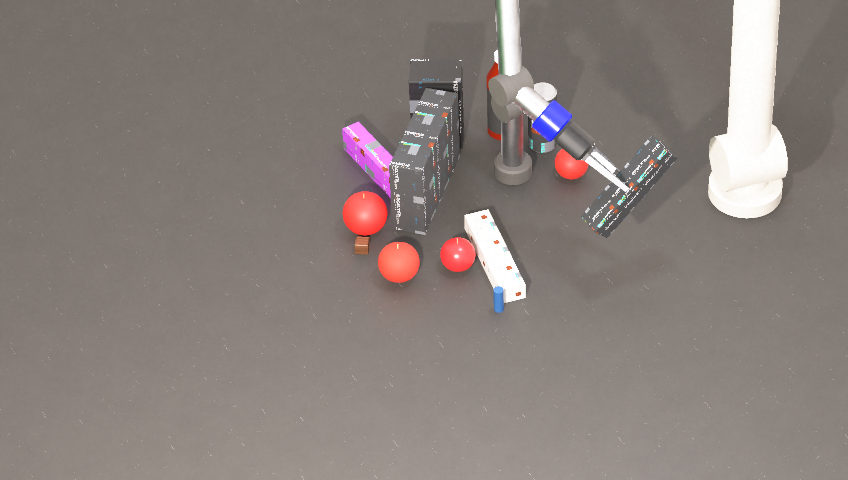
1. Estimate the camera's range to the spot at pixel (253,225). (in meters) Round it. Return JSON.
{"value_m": 4.0}
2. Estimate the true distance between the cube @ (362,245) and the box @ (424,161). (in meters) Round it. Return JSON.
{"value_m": 0.2}
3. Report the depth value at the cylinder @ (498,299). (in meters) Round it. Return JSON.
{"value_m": 3.8}
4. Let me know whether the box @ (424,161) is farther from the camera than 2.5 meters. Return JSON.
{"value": true}
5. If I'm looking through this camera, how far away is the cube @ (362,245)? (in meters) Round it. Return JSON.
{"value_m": 4.0}
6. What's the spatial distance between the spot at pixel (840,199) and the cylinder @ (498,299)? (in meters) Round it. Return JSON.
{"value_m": 0.7}
